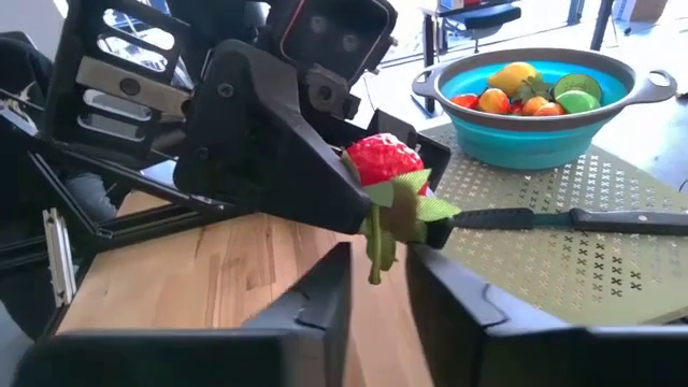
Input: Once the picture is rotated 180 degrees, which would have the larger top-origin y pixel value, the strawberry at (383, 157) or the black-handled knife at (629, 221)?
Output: the strawberry
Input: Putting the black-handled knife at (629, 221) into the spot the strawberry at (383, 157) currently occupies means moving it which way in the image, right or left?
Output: left
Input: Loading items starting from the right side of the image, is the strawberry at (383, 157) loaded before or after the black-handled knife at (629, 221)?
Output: after
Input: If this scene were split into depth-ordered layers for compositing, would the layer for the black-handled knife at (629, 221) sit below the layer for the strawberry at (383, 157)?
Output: yes
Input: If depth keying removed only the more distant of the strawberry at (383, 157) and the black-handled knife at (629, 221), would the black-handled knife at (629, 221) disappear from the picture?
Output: yes
